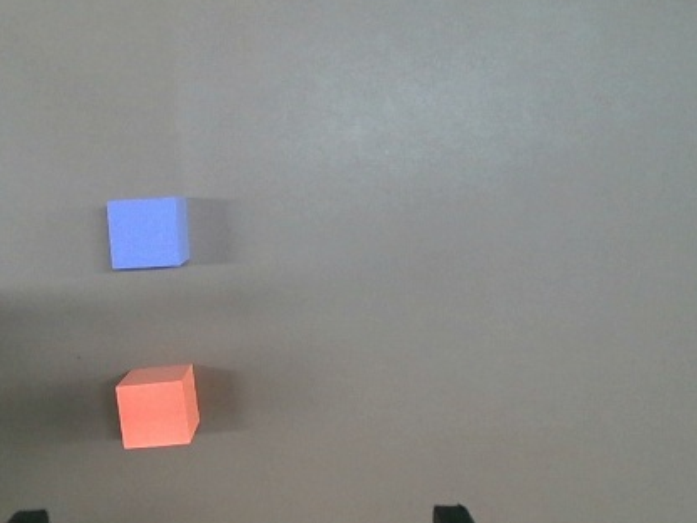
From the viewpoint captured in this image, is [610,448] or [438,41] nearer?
[438,41]

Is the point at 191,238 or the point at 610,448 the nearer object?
the point at 191,238

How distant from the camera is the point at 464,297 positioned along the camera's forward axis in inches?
25.54

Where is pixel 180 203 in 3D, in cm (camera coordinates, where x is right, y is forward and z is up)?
(-14.9, 56.3, 5.1)

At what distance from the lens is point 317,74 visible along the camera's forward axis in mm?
612

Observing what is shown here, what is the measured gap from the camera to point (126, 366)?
2.073 feet

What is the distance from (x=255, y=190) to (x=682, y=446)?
503 millimetres

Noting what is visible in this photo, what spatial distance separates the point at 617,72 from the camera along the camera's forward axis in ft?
2.078

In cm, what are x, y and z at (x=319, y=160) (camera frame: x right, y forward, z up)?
(-2.9, 62.2, 9.6)

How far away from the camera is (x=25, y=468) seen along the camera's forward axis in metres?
0.636

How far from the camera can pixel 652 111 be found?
64.0 cm

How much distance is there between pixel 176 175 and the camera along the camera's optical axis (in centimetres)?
61.3

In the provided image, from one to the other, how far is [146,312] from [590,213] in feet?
1.451

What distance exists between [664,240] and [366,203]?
0.955 ft

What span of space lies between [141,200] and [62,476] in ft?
0.987

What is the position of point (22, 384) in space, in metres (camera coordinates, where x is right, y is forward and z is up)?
(-0.331, 0.625, -0.125)

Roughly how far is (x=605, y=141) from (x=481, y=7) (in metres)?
0.172

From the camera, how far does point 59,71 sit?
0.593 metres

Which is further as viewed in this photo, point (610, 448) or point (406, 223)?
point (610, 448)

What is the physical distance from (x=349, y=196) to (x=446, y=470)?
29.6 cm

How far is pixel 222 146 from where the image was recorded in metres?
0.613
